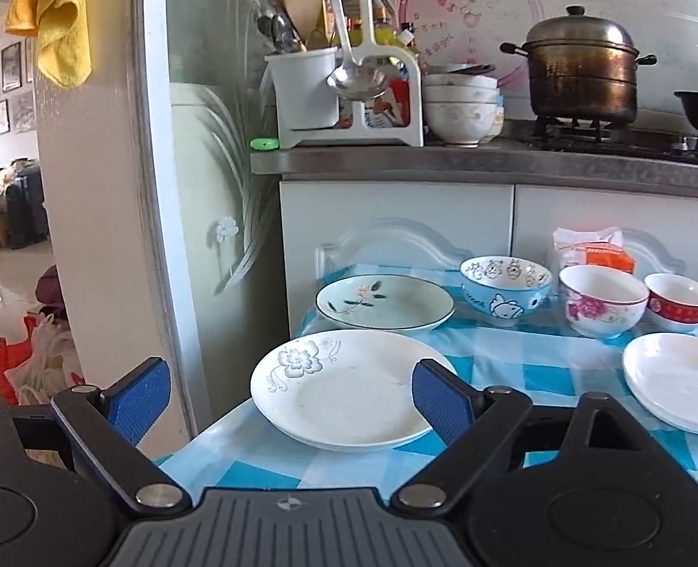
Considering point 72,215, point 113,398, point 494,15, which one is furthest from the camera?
point 494,15

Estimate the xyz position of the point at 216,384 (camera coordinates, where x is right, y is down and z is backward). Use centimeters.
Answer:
(-23.9, 18.9, -78.7)

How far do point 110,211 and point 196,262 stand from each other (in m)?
0.174

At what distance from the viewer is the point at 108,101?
530 mm

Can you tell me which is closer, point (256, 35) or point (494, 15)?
point (256, 35)

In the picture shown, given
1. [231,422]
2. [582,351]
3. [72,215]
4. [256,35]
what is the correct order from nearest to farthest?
[231,422]
[582,351]
[72,215]
[256,35]

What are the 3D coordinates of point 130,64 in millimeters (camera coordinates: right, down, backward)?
(-291, -298, -506)

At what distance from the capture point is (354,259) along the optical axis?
0.808m

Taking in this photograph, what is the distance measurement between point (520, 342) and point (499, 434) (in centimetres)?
44.6

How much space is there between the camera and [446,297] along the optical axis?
57.4cm

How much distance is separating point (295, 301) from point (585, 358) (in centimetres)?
55.5

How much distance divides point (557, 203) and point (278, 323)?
2.082ft

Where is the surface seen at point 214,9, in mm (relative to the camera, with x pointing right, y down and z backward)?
(-225, -480, -658)

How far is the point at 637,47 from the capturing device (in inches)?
37.89

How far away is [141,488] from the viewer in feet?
0.195

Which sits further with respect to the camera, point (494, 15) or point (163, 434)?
point (494, 15)

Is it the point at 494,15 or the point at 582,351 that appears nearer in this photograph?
the point at 582,351

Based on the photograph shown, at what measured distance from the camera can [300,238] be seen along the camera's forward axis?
81.8 cm

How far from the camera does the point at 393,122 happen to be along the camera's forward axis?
0.718m

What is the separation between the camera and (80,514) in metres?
0.050

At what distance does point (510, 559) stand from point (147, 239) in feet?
2.052

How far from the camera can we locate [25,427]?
0.074 m

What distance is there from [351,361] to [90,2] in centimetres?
61.6
